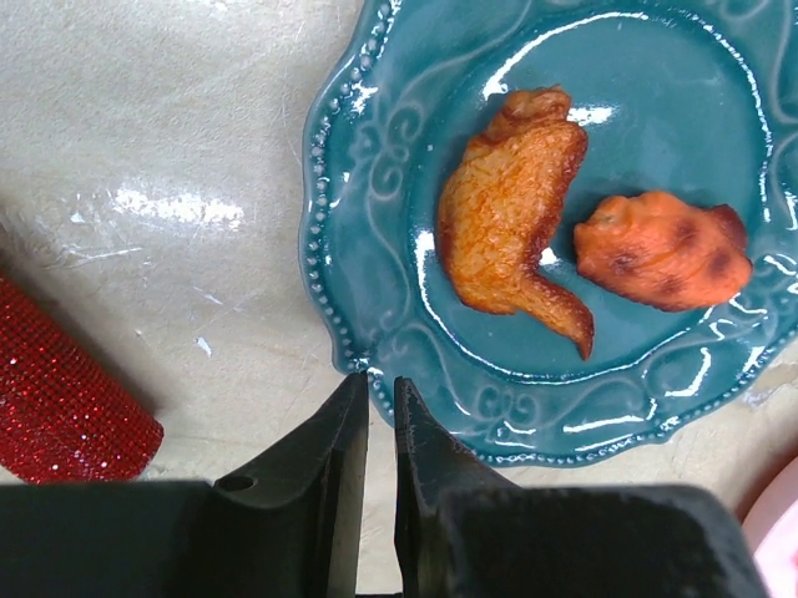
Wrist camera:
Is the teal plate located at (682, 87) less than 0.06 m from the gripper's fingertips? no
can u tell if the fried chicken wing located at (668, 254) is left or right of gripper right
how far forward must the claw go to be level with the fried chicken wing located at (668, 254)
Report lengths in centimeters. 4.5 cm
